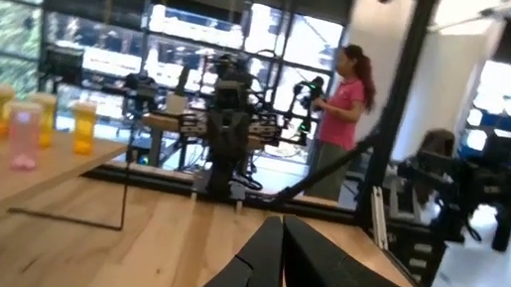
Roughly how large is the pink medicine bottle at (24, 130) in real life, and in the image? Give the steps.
Actual size: about 6.2 cm
Edge pixels: (24, 102), (24, 170)
Apparent size = 170 - 102 = 68 px
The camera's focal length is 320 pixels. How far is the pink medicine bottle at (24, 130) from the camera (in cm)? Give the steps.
Distance from the camera = focal length * actual size / apparent size = 320 * 6.2 / 68 = 29.2 cm
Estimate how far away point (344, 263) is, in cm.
7.0
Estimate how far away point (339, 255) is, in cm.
7.4
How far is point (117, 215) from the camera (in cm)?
58.6
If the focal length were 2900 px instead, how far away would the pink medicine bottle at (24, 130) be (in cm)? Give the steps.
Distance from the camera = focal length * actual size / apparent size = 2900 * 6.2 / 68 = 264.4 cm
